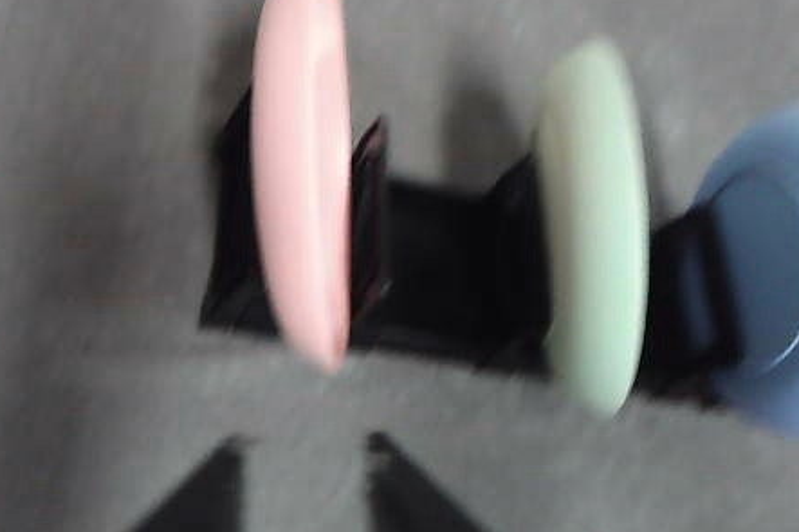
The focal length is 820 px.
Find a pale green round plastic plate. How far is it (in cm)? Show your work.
Position in the image: (588, 137)
Endpoints: (583, 46), (603, 413)
Span in the image = √((603 − 583)² + (413 − 46)²) = 368 px
Physical span ≈ 18.0 cm
Distance = focal length × physical span ÷ span in the image = 820 × 18.0 ÷ 368 = 40.1 cm
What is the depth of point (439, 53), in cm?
57.9
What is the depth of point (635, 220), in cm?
35.5
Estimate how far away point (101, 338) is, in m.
0.41
